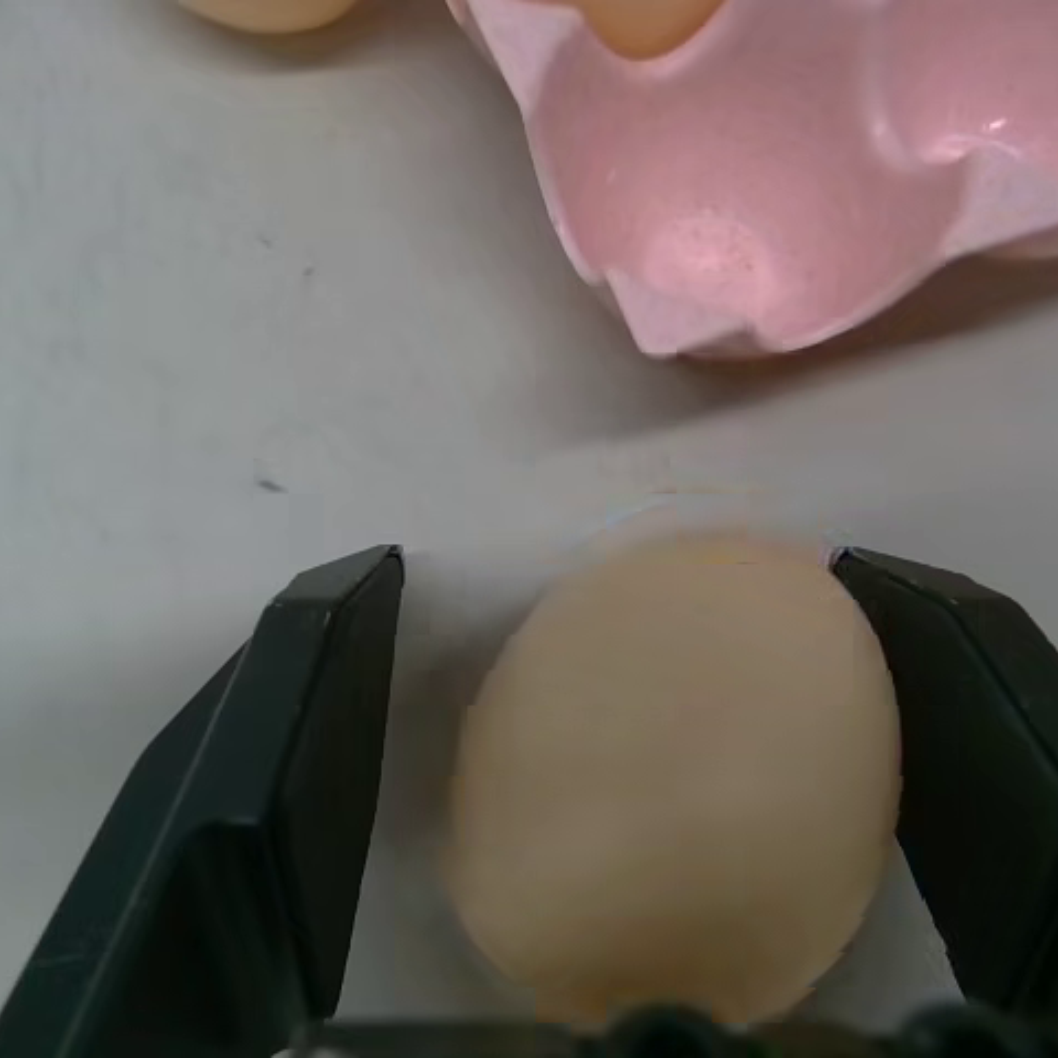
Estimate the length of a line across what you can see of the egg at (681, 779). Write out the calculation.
Physical size ~ 4.2 cm
Opposite edges: (452, 786), (897, 773)
Size in pixels = sqrt((897 - 452)**2 + (786 - 773)**2) = 445 px
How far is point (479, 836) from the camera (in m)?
0.079
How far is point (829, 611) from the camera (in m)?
0.086
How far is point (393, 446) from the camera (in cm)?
10.9
